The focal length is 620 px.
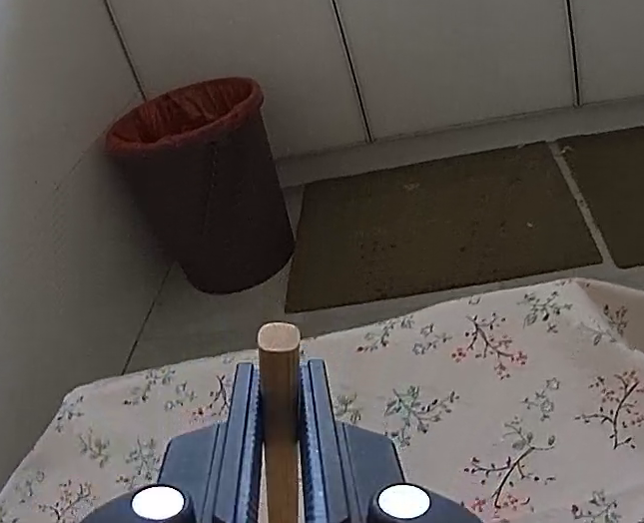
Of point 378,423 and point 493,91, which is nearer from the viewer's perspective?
point 378,423

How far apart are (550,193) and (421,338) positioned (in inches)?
26.28

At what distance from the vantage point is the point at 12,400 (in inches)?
26.58

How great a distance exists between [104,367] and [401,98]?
68.8 cm

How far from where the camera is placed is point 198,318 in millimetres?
1007

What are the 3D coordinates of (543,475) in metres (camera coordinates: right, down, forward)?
(0.139, 0.134, 0.352)

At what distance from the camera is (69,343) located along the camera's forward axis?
81.1cm

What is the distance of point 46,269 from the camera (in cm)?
78.0

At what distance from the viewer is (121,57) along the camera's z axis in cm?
104.5

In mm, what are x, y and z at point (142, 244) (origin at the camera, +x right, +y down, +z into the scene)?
(-315, -30, 1052)

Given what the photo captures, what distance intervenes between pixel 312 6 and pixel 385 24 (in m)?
0.130

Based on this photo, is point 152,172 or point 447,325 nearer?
point 447,325

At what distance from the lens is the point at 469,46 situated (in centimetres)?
100.6

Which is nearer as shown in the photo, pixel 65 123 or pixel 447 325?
pixel 447 325

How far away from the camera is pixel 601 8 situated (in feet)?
3.050

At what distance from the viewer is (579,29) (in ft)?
3.153

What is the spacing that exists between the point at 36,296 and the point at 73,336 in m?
0.091

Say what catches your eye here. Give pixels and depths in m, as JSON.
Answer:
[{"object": "upright chopstick", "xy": [279, 473], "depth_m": 0.125}, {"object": "flowered desk", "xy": [640, 473], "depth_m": 0.332}]
